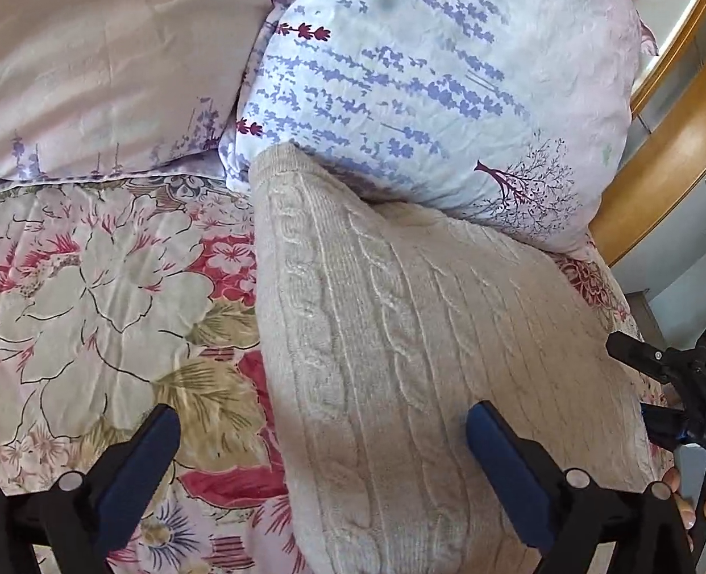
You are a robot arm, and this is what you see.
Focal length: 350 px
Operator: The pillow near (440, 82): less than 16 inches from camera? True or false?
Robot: True.
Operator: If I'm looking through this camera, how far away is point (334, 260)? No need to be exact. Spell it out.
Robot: Five inches.
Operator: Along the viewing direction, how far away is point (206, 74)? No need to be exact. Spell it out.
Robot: Six inches.
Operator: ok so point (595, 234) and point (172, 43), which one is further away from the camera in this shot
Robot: Point (595, 234).
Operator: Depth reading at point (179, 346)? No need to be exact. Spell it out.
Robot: Six inches.
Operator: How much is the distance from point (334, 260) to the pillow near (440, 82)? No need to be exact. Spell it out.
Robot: Five inches.
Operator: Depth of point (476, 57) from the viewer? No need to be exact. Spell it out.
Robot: Seven inches.
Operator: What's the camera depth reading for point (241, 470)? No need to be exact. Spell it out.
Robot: Five inches.
